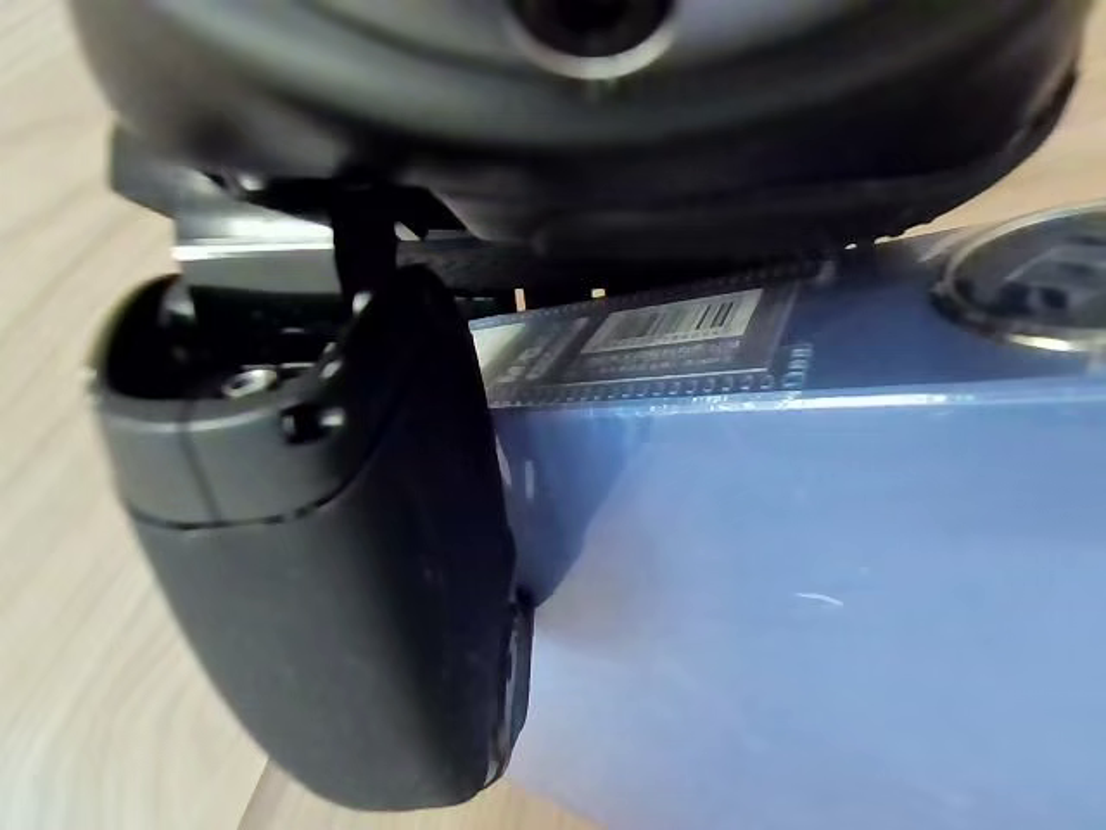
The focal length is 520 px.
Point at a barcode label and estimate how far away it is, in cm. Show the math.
Position in the image: (693, 320)
Opposite edges: (591, 338), (755, 311)
Size in pixels = sqrt((755 - 591)^2 + (338 - 311)^2) = 166 px
True size ≈ 2.8 cm
Distance from the camera = focal length * true size / size in pixels = 520 * 2.8 / 166 = 8.8 cm
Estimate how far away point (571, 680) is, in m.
0.115
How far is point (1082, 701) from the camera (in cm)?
7.2
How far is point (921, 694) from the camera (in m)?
0.081
